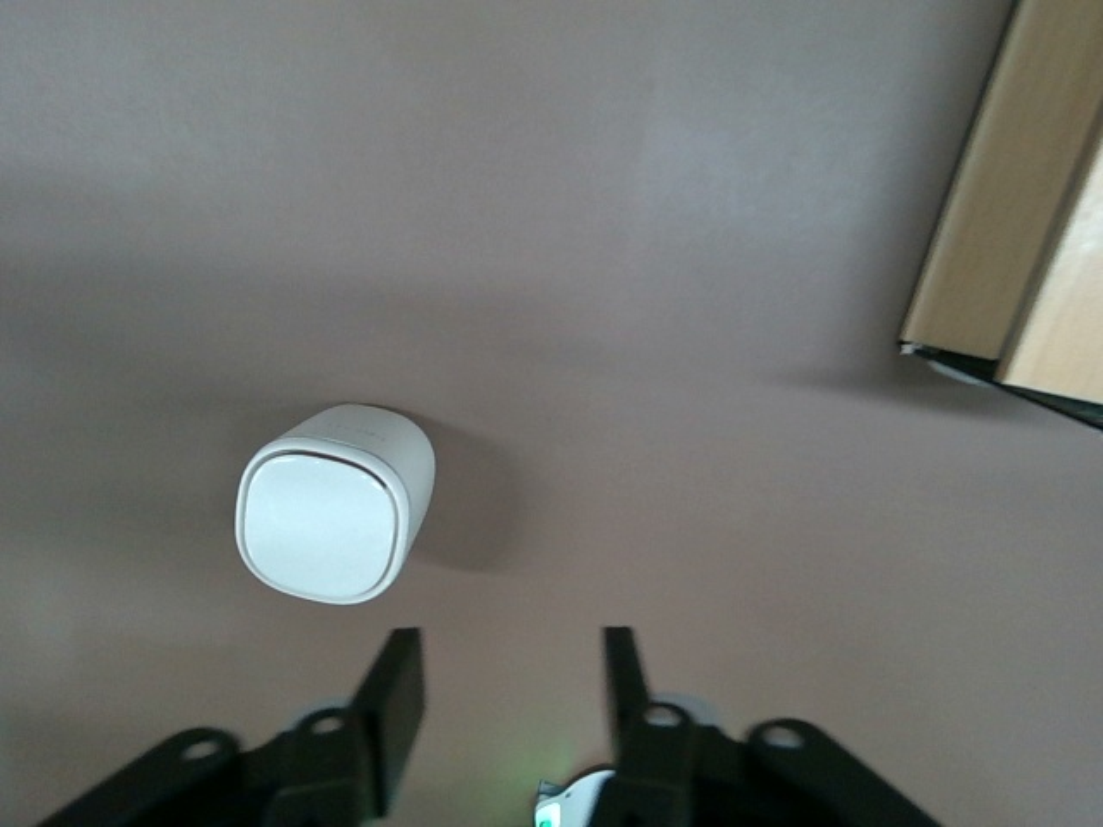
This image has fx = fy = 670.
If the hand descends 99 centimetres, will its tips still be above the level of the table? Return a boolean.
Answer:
false
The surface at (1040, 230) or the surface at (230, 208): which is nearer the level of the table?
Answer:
the surface at (230, 208)
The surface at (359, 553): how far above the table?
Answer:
about 13.4 centimetres
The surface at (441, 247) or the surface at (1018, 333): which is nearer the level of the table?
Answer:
the surface at (441, 247)
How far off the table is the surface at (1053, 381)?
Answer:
about 15.7 centimetres
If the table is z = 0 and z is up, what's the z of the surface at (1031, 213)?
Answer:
about 11.5 centimetres
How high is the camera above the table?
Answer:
about 58.7 centimetres
